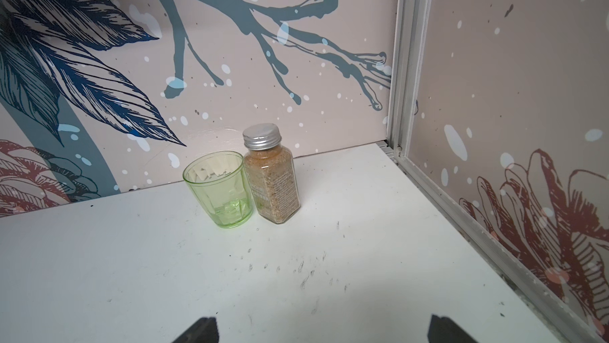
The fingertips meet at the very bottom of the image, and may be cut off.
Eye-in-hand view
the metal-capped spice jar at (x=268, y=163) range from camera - 26 centimeters
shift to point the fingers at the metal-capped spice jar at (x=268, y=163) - 6 centimeters left; 1 centimeter up
